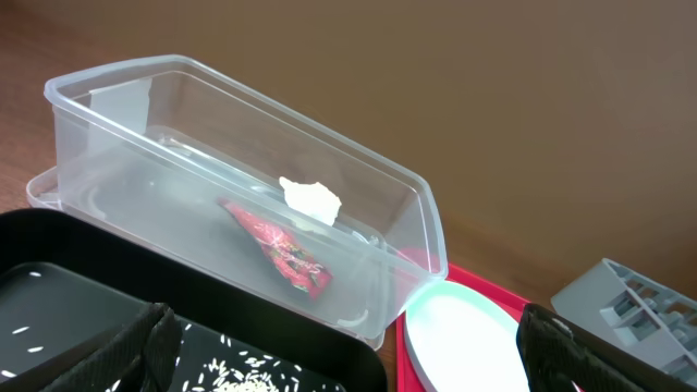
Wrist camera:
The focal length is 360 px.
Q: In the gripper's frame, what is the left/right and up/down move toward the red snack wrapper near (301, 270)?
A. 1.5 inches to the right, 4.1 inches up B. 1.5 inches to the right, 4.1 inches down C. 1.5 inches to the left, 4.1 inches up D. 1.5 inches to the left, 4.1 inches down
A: D. 1.5 inches to the left, 4.1 inches down
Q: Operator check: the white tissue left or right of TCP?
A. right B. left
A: B. left
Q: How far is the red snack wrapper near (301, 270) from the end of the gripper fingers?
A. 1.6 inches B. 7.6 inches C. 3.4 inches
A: B. 7.6 inches
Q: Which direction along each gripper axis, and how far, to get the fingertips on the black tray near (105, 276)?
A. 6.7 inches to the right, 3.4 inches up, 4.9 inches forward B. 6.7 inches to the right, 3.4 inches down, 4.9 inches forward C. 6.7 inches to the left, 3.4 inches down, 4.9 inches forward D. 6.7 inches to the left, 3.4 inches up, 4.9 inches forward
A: C. 6.7 inches to the left, 3.4 inches down, 4.9 inches forward
